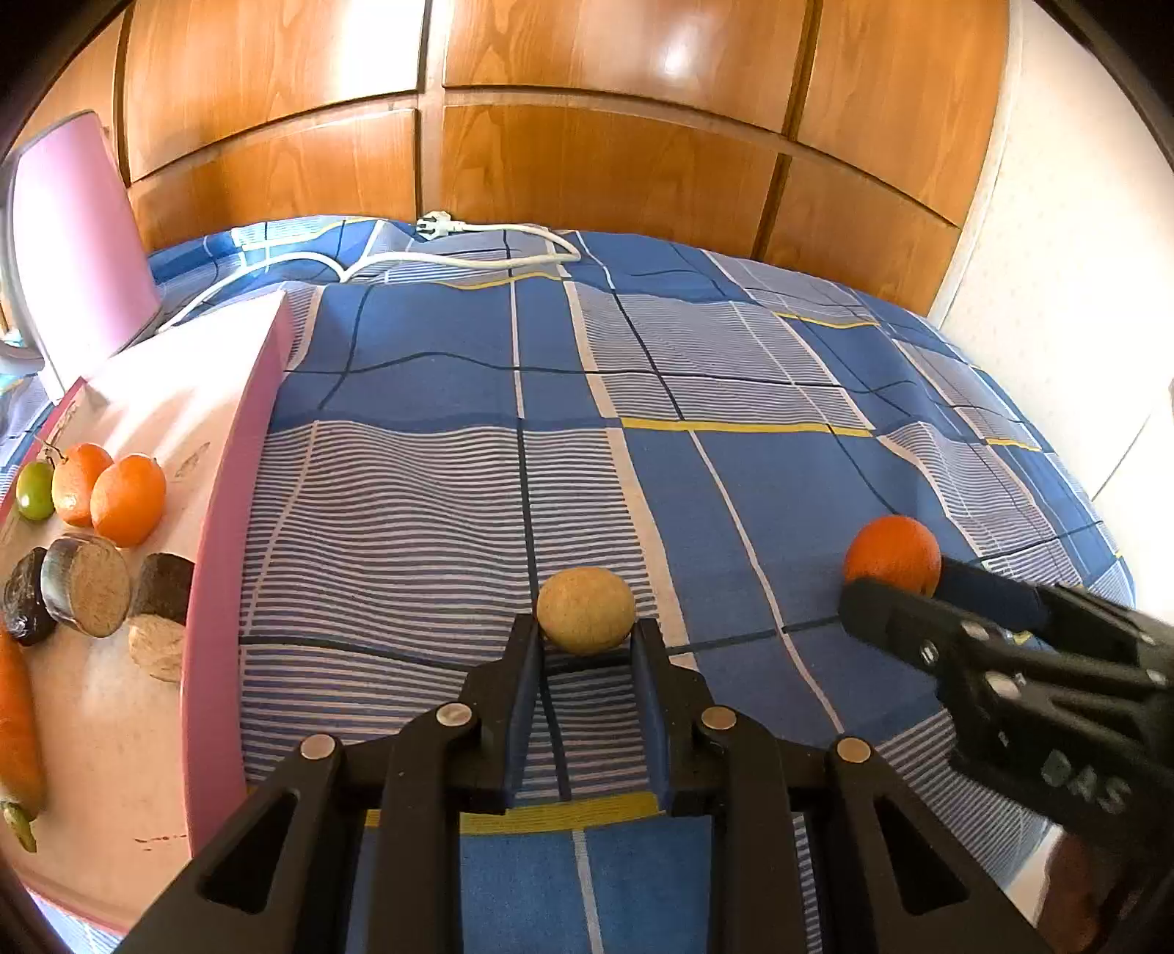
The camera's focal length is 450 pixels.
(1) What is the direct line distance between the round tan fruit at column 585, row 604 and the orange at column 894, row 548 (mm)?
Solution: 104
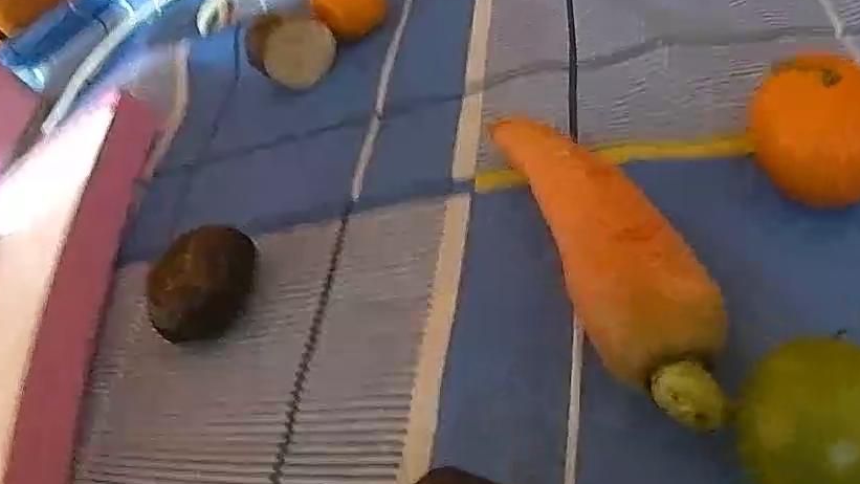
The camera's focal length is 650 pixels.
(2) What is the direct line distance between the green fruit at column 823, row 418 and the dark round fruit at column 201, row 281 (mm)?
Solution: 176
